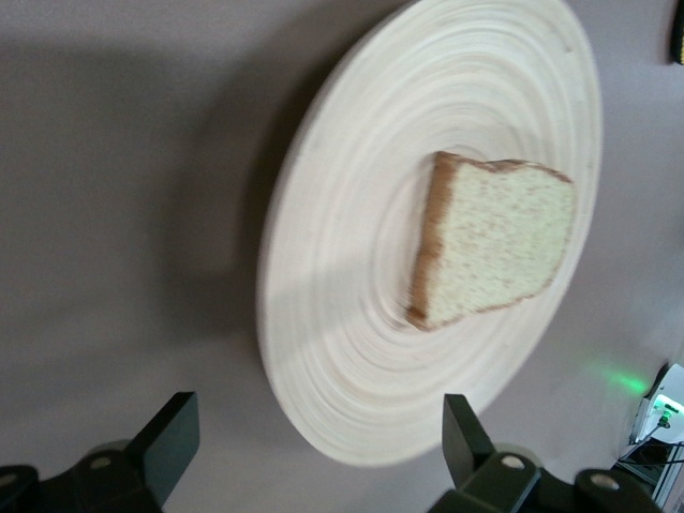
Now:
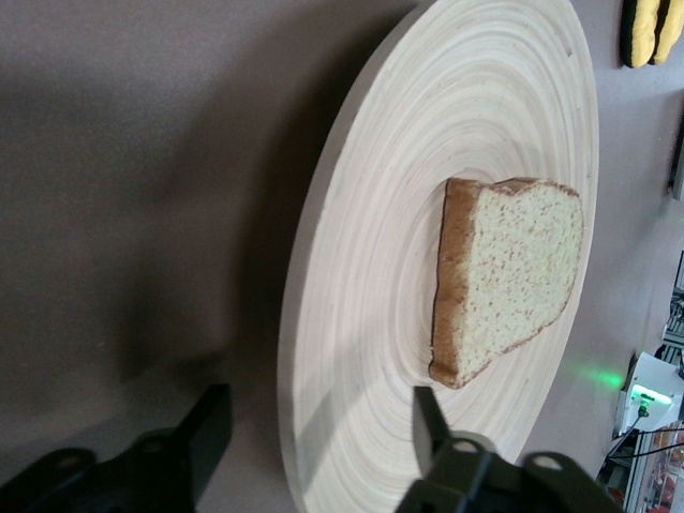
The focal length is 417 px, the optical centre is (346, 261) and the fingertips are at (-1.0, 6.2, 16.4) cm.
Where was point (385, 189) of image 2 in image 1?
[368, 151]
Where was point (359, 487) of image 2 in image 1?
[327, 388]
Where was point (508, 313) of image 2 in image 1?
[485, 277]
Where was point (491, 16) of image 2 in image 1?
[479, 16]
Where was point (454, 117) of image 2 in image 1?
[444, 98]
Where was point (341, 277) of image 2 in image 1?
[320, 214]
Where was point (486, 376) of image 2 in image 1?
[462, 332]
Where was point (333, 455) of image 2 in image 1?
[305, 358]
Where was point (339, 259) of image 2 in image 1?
[318, 199]
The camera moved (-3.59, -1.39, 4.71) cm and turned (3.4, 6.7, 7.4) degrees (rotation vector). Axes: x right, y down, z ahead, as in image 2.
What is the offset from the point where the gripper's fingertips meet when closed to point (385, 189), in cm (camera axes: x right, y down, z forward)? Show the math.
Same point in image 1: (368, 151)
Lens distortion: small
Without the rotation = (368, 151) rotated by (-3.4, -6.7, -7.4) degrees = (307, 178)
Disparity in x = 307 − 385 = -78 px
Pixels from centre = 307 − 346 = -39 px
Depth = (focal length × move right − pixels from centre × move ahead) ÷ disparity = (417 × (-3.59) − (-39) × 4.71) ÷ (-78) = (-1497.03 − (-183.69)) ÷ (-78) = -1313.34 ÷ (-78) = 16.8 cm
Right of the camera = (x − centre x) × depth ÷ focal length = (385 − 346) × 16.8 ÷ 417 = 1.6 cm
Down from the camera = (y − centre y) × depth ÷ focal length = (189 − 261) × 16.8 ÷ 417 = -2.9 cm
Offset = (right, down, depth) − fingertips = (1.6, -2.9, 16.8) − (-1.0, 6.2, 16.4) = (2.6, -9.1, 0.4) cm
Is that point where the fingertips would close? no
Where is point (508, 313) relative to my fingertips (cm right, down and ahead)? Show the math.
Same point in image 1: (485, 277)
Lens distortion: small
Without the rotation = (485, 277) rotated by (-3.4, -6.7, -7.4) degrees = (435, 286)
Disparity in x = 435 − 508 = -73 px
Pixels from centre = 435 − 346 = 89 px
Depth = (focal length × move right − pixels from centre × move ahead) ÷ disparity = (417 × (-3.59) − 89 × 4.71) ÷ (-73) = (-1497.03 − 419.19) ÷ (-73) = -1916.22 ÷ (-73) = 26.2 cm
Right of the camera = (x − centre x) × depth ÷ focal length = (508 − 346) × 26.2 ÷ 417 = 10.2 cm
Down from the camera = (y − centre y) × depth ÷ focal length = (313 − 261) × 26.2 ÷ 417 = 3.3 cm
Offset = (right, down, depth) − fingertips = (10.2, 3.3, 26.2) − (-1.0, 6.2, 16.4) = (11.2, -2.9, 9.8) cm
Is that point where the fingertips would close? no
